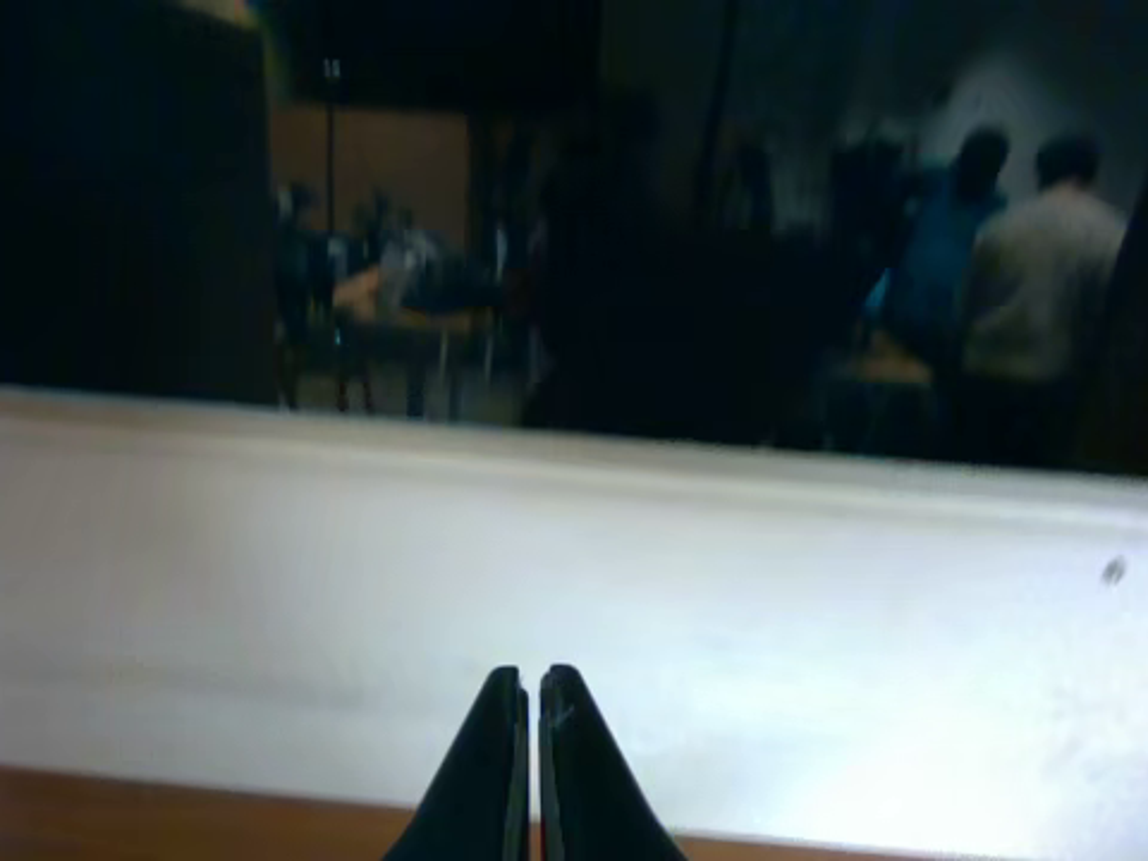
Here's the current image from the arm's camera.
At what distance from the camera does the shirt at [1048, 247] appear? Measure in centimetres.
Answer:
Approximately 59.6 cm.
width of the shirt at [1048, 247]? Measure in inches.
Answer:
Just about 4.3 in.
